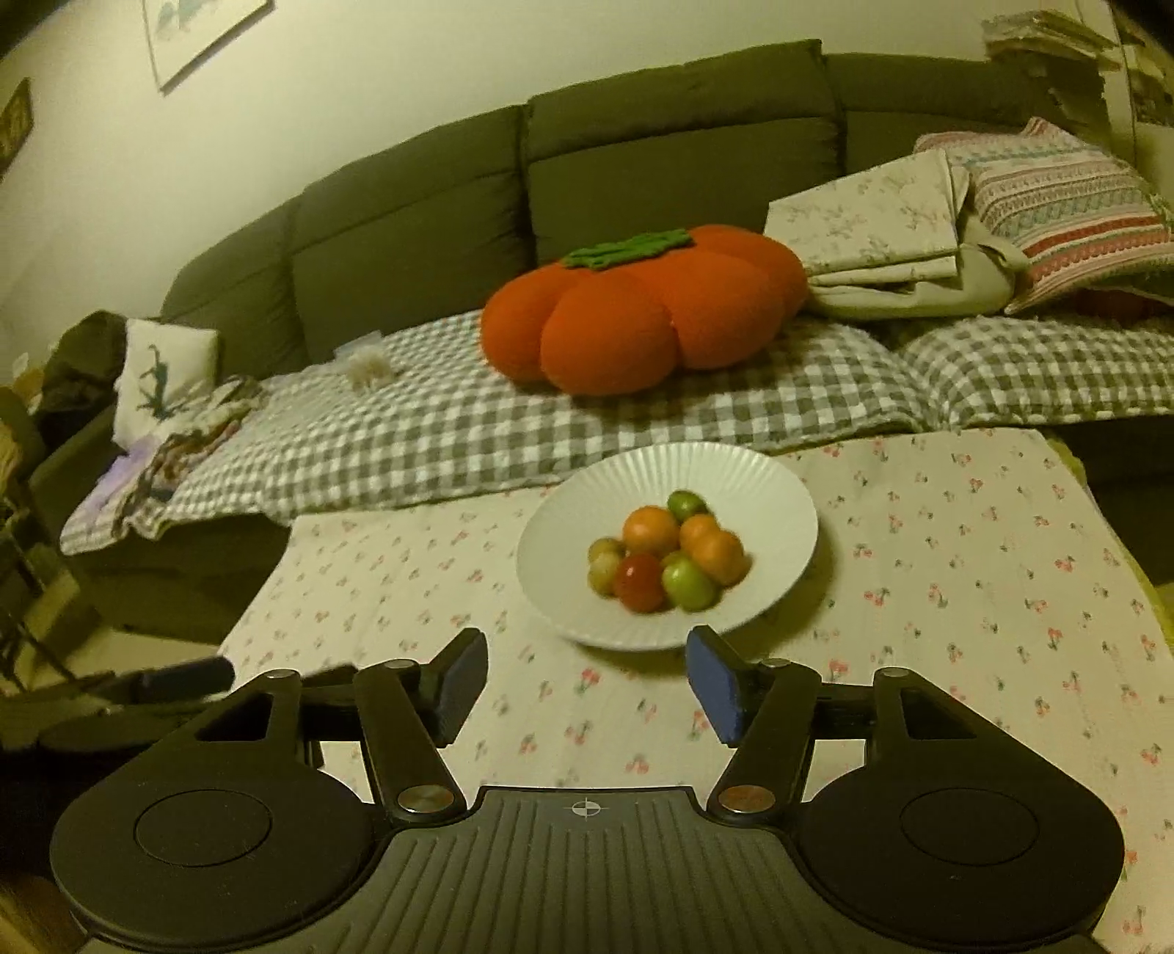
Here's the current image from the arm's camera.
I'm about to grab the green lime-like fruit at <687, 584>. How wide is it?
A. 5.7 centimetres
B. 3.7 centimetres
B.
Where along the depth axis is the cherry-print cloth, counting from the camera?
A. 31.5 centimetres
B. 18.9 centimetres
A.
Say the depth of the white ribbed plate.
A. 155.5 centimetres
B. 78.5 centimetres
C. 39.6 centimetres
C.
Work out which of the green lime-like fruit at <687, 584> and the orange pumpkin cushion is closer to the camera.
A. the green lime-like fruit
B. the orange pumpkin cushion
A.
